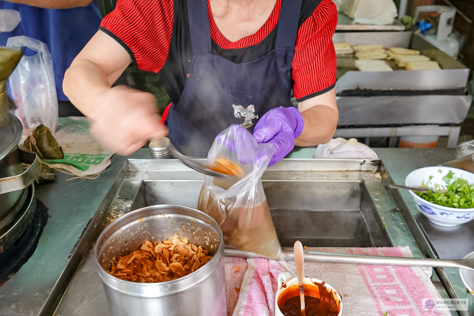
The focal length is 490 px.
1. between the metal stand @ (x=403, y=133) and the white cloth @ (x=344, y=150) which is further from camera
The metal stand is more distant.
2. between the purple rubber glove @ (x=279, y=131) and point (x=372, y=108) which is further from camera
Point (x=372, y=108) is more distant.
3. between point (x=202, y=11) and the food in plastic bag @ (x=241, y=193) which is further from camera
Point (x=202, y=11) is more distant.
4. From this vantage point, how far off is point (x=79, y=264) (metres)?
1.023m or so.
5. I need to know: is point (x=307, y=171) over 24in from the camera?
Yes.
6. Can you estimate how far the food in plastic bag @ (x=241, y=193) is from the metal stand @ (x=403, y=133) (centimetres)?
120.5cm
